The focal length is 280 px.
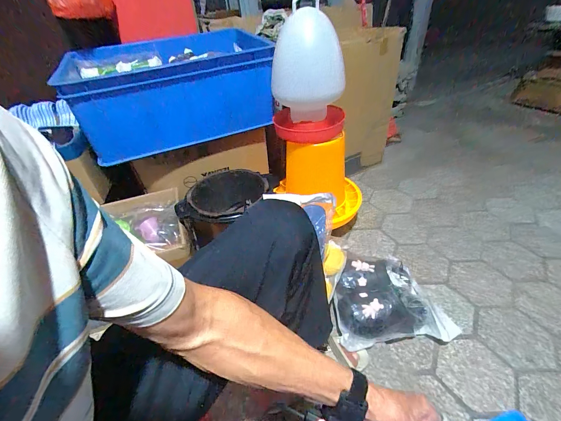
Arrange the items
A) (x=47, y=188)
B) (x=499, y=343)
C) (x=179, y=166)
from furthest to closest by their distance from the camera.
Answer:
(x=179, y=166) → (x=499, y=343) → (x=47, y=188)

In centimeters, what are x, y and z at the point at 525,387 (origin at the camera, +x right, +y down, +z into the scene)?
(57.2, 41.2, 65.7)

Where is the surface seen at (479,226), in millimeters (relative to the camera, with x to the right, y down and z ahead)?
(764, 63, 1081)

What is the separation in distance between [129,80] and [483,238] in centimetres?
125.6

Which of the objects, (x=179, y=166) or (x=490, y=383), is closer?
(x=490, y=383)

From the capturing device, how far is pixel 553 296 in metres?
0.835

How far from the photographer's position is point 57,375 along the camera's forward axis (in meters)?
0.207

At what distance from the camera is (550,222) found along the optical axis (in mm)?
1073

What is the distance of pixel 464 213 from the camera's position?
1.141m

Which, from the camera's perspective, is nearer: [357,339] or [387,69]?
[357,339]

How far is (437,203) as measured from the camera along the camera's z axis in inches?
47.23

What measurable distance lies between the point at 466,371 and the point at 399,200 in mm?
697

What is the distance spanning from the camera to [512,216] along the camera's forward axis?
1120mm

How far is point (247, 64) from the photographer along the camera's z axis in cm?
81.9

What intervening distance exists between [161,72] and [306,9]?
405mm

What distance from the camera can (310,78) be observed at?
1018mm

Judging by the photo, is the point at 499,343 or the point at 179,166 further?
the point at 179,166

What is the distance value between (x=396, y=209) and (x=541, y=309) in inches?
21.47

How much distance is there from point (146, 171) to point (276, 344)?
32.36 inches

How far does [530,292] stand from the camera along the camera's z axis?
851 millimetres

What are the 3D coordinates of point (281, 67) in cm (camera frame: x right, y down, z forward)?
(0.2, -51.1, 101.0)

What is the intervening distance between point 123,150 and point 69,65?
0.326 meters

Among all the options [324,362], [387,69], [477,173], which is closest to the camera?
[324,362]
